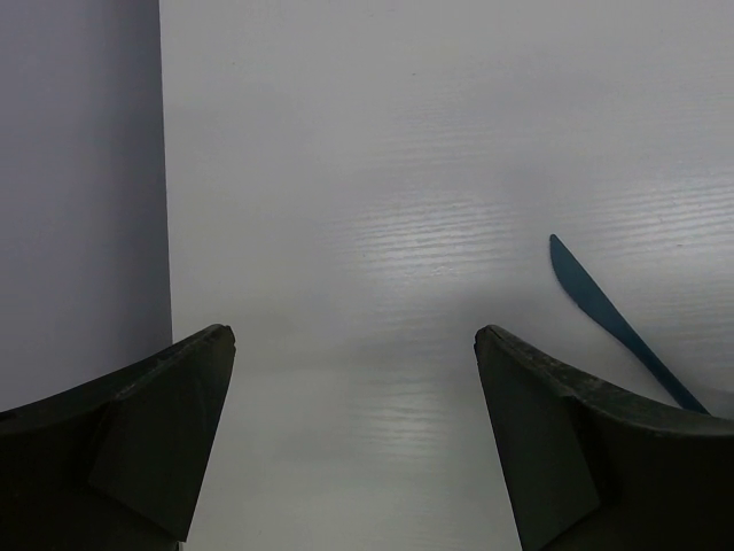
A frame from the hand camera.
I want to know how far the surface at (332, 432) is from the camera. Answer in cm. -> approximately 25.3 cm
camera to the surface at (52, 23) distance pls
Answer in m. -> approximately 0.293 m
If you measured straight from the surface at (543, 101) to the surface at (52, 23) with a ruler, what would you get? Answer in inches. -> approximately 12.4 in
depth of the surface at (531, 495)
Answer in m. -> approximately 0.100 m
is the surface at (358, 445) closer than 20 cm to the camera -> no
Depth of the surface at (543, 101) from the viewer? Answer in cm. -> approximately 23.0 cm
